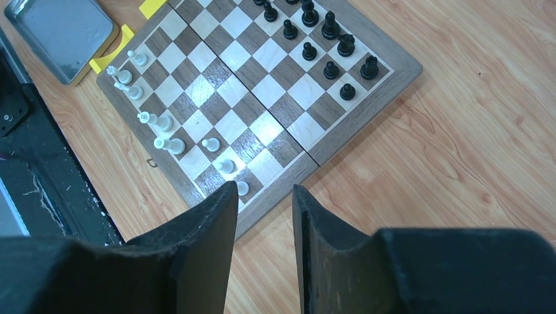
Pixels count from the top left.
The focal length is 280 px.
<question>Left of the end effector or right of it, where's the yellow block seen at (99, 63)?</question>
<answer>left</answer>
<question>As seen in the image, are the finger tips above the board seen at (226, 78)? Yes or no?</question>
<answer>no</answer>
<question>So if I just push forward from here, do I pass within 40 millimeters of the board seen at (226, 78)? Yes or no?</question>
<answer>no</answer>
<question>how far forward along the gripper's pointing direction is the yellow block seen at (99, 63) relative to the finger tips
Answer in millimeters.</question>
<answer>257</answer>
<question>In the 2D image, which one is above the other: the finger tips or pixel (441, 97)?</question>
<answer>pixel (441, 97)</answer>
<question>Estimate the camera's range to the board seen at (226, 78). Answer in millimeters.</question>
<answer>328</answer>
